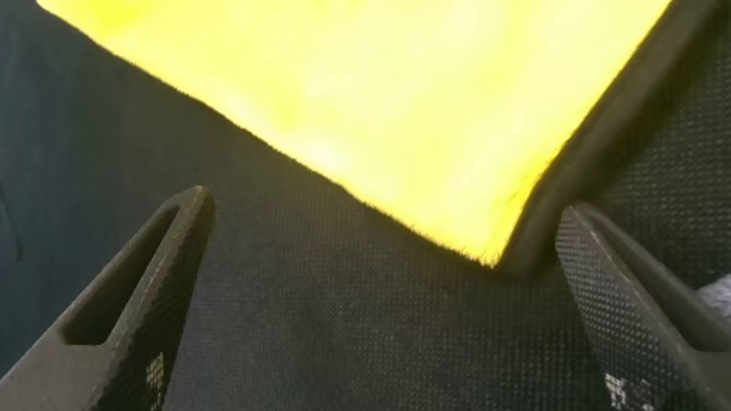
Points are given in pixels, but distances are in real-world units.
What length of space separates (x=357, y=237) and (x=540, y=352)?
6.5cm

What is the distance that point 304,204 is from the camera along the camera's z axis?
6.47 inches

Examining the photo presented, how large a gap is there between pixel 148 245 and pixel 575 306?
0.108m

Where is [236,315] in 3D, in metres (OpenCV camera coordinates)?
(-0.049, 0.042, 0.169)

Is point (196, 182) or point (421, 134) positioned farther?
point (196, 182)

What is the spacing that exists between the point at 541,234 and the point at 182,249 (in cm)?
9.4

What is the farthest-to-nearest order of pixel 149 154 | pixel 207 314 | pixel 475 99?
1. pixel 149 154
2. pixel 207 314
3. pixel 475 99

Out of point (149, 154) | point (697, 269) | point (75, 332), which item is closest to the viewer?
point (75, 332)

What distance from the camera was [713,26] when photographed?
0.120m

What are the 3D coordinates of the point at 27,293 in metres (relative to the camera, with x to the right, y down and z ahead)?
(-0.180, 0.047, 0.232)

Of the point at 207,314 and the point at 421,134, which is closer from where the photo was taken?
the point at 421,134

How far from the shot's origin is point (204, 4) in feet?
0.651

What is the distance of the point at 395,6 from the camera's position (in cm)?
15.7

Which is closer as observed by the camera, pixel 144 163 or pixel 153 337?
pixel 153 337

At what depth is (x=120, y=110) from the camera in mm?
221

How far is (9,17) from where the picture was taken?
28.4 centimetres

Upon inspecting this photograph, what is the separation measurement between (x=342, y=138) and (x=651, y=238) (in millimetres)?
96

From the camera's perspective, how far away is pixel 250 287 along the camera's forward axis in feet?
0.553

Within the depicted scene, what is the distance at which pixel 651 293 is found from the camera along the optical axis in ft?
0.300

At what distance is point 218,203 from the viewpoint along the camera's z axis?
18.3cm

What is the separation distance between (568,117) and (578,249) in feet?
0.125

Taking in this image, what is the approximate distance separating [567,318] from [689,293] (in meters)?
0.037

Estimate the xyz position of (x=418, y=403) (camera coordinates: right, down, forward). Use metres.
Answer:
(0.016, 0.059, 0.134)
